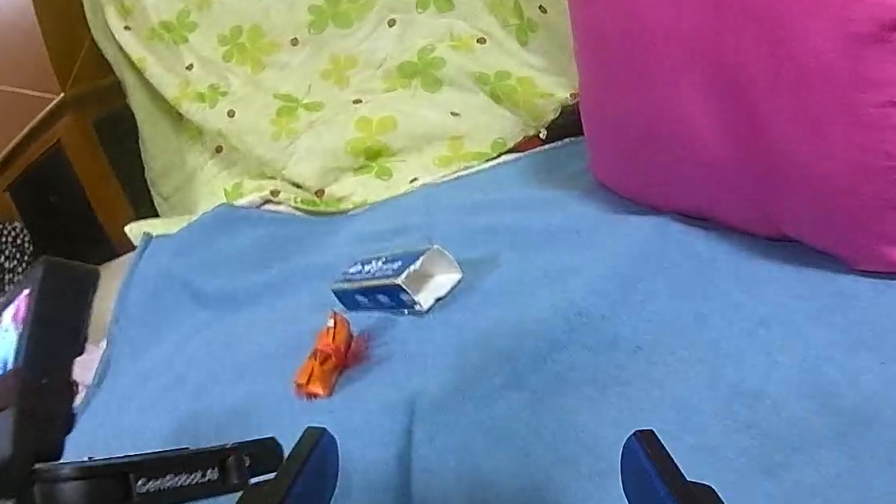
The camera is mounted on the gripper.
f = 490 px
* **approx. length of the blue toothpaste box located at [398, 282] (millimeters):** 109
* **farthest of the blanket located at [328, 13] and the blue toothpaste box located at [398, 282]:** blanket
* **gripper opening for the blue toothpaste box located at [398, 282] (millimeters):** 50
